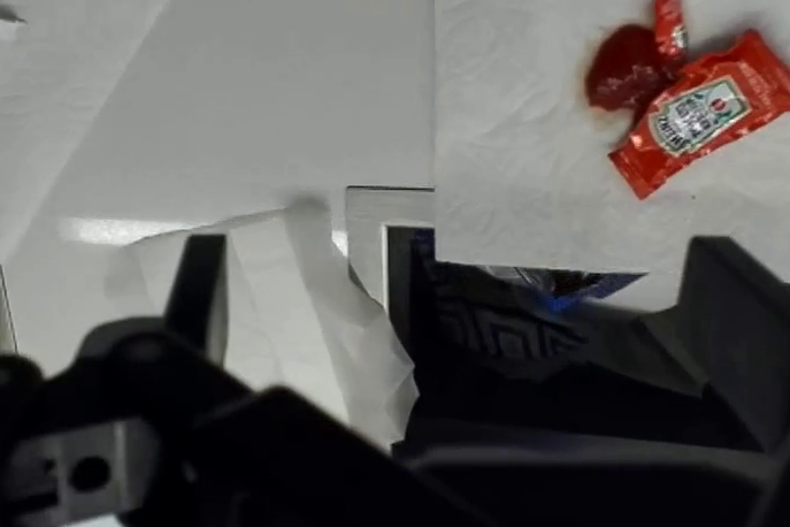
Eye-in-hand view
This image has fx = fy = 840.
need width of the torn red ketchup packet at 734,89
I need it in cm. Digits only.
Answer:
3.4
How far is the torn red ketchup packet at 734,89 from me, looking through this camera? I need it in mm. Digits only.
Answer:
313
